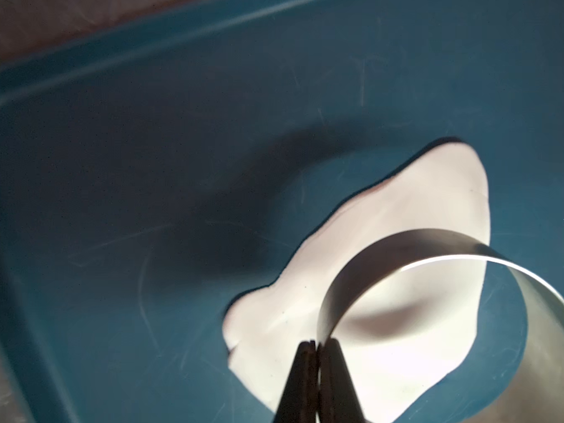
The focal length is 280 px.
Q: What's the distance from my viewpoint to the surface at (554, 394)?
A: 87mm
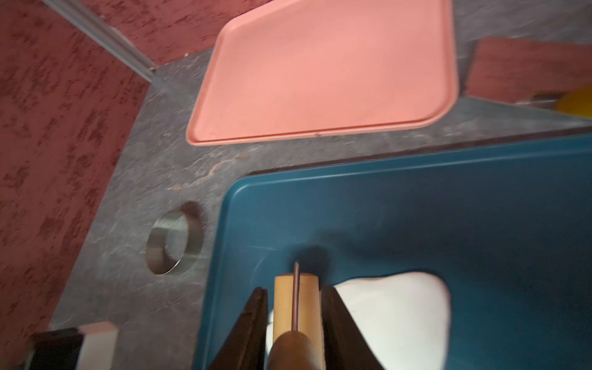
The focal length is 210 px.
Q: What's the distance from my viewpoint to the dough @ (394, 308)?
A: 165mm
